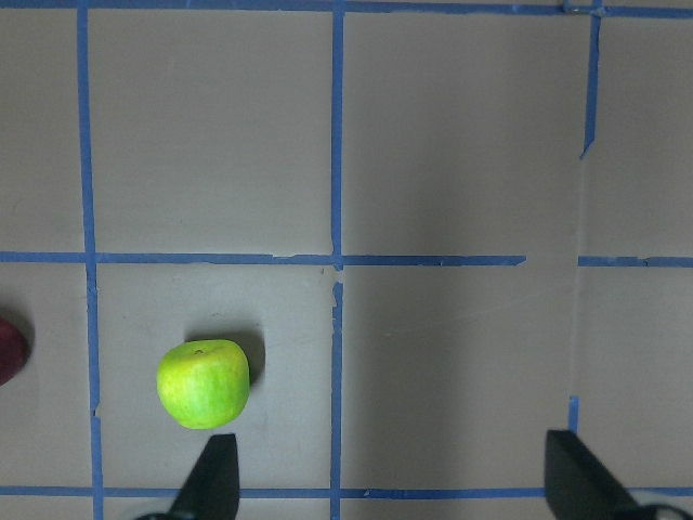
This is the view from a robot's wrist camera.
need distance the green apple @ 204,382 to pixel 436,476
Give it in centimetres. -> 25.5 cm
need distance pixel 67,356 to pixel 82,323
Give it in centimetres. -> 3.8 cm
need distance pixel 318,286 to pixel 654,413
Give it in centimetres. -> 36.5 cm
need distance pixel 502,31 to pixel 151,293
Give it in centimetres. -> 41.9 cm
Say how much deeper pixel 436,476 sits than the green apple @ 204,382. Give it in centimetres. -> 7.9 cm
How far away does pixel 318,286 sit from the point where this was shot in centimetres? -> 49.2 cm
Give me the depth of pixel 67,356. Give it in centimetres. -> 49.5 cm
